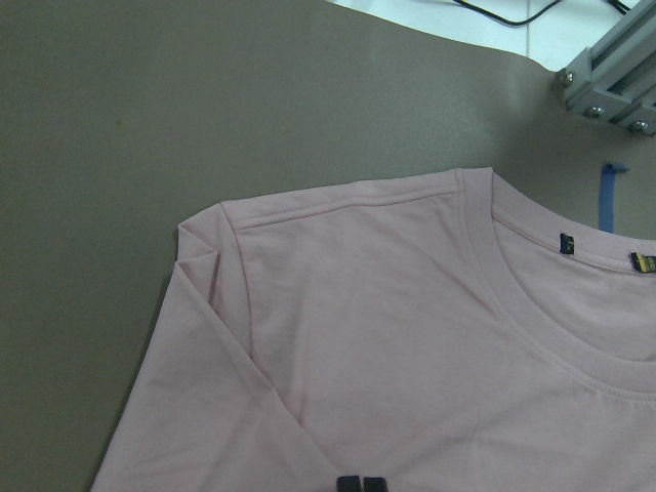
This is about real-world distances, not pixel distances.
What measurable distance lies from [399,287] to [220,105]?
0.441ft

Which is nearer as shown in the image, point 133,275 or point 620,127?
point 133,275

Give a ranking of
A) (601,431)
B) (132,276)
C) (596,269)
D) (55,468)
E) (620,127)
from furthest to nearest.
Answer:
(620,127)
(596,269)
(601,431)
(132,276)
(55,468)

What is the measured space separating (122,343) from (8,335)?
0.045m

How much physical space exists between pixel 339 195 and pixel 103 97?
0.130 m

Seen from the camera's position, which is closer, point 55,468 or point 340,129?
point 55,468

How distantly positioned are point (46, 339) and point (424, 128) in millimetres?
220

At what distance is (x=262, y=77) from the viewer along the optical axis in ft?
0.869

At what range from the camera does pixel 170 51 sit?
257mm

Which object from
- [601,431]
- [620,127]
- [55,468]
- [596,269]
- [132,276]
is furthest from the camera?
[620,127]

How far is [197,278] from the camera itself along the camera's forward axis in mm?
223

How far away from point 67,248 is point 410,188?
6.82 inches

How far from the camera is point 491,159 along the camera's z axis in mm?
281

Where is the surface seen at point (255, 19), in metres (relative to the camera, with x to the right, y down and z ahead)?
(-0.042, -0.132, 0.276)

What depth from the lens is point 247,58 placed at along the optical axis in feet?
0.874

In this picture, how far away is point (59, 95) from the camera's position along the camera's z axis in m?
0.236

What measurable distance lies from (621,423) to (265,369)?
0.609 ft

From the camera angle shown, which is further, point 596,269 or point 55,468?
point 596,269

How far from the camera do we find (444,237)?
0.258 m

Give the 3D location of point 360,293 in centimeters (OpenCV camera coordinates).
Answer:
(1.6, 2.2, 23.8)

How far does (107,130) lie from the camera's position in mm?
236

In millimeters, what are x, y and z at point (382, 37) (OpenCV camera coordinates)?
(33, -129, 292)

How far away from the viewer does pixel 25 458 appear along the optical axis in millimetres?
187
